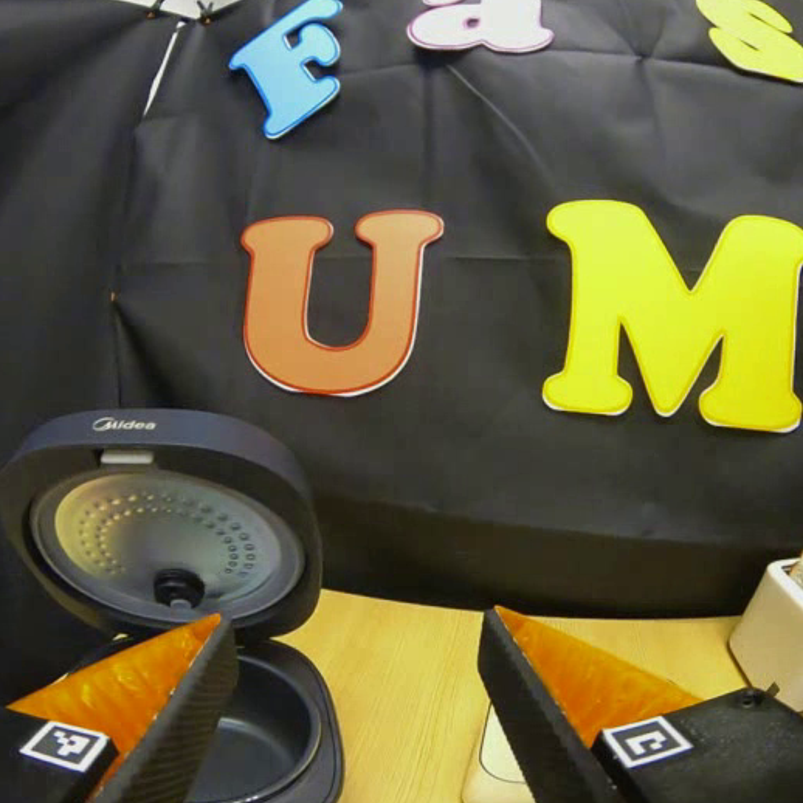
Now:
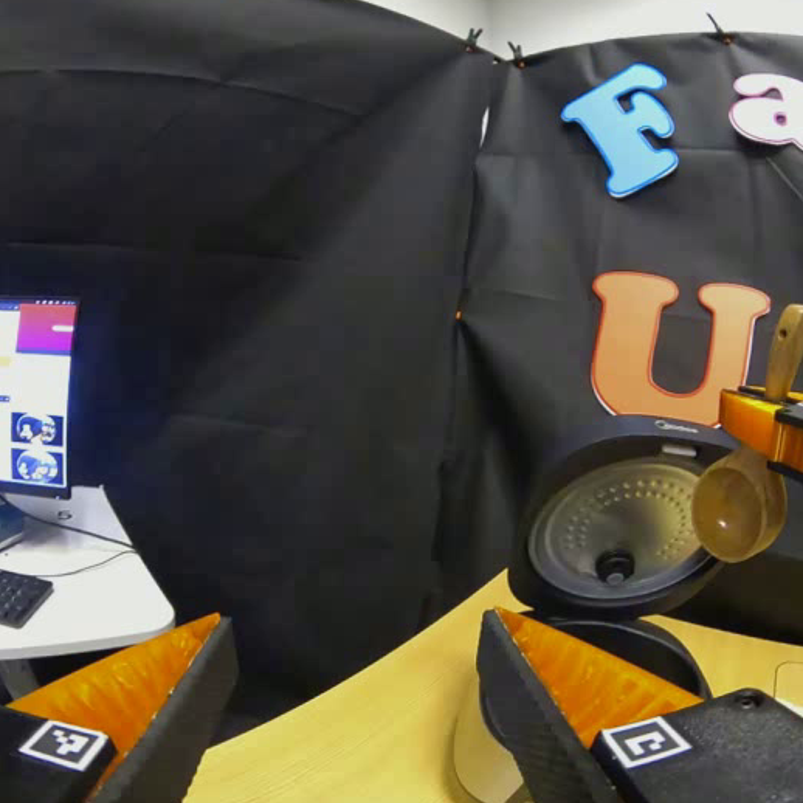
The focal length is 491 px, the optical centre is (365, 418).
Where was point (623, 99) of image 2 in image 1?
[293, 35]
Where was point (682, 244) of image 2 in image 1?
[344, 176]
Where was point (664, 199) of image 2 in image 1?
[326, 131]
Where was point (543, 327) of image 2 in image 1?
[193, 295]
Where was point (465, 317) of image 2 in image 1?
[119, 297]
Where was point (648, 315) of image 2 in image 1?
[300, 262]
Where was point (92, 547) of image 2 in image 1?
out of view
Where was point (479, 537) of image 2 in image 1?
hidden
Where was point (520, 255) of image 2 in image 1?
[169, 220]
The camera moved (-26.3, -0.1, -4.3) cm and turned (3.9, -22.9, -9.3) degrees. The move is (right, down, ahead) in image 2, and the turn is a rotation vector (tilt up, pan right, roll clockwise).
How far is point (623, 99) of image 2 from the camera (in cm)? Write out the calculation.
In image 1: (293, 35)
Lens distortion: too large to triangulate
Depth ≈ 67.9 cm
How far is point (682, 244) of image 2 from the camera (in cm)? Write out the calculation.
In image 1: (344, 176)
Lens distortion: too large to triangulate
Depth ≈ 65.8 cm
